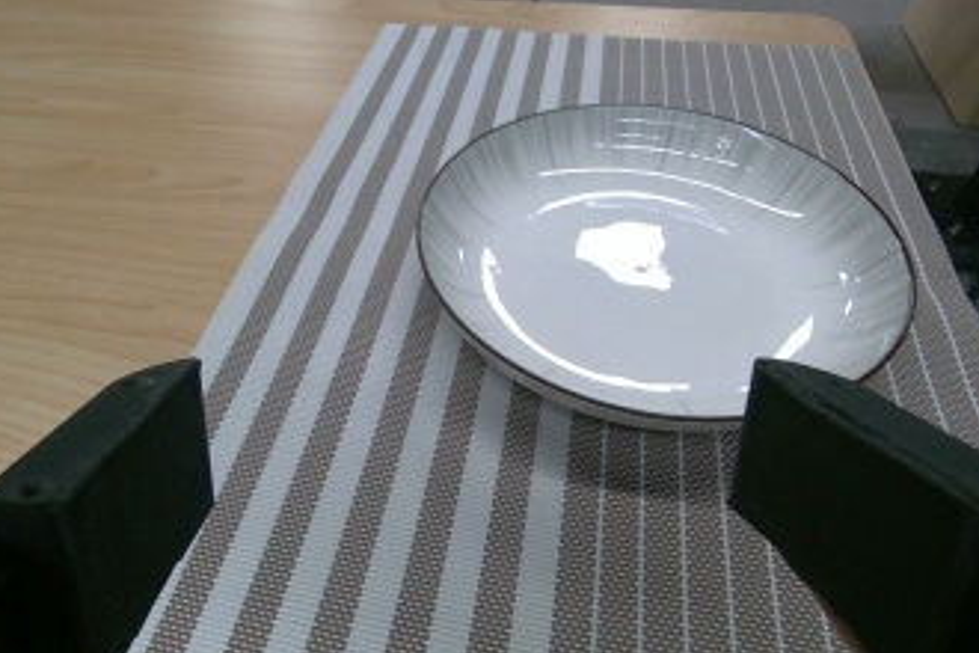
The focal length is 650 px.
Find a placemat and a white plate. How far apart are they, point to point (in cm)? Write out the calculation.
Placemat: at (470, 550), depth ≈ 20.2 cm
White plate: at (651, 247), depth ≈ 28.3 cm
Gap across the image ≈ 13.8 cm
Depth gap = 28.3 - 20.2 = 8.1 cm
Distance = √(gap across the image² + depth gap²) = √(13.8² + 8.1²) = 16.0 cm
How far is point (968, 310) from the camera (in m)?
0.256
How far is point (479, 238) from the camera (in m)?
0.282
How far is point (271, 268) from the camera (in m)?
0.291
